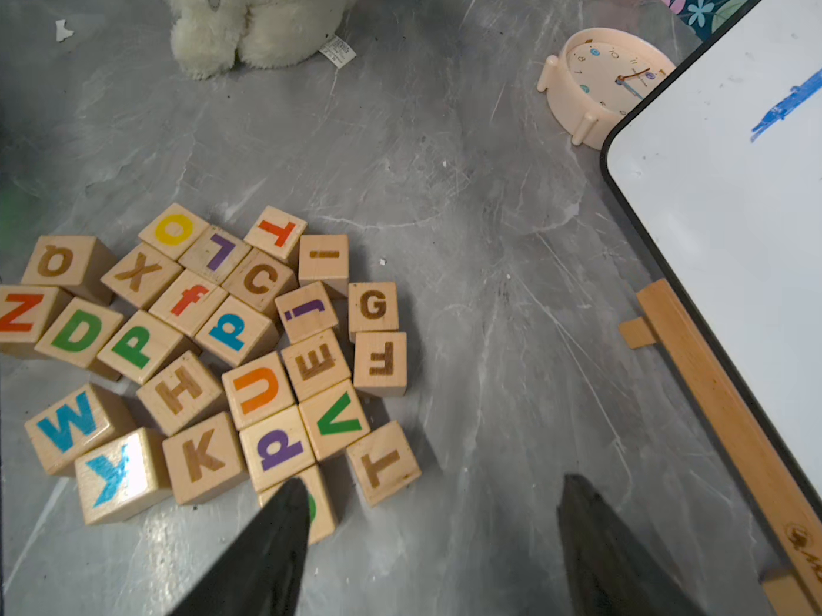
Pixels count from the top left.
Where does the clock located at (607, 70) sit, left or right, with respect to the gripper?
Right.

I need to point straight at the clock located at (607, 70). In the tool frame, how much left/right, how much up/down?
Right 17.6cm and up 8.1cm.

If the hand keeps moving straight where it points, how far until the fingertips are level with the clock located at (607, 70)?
36.5cm.

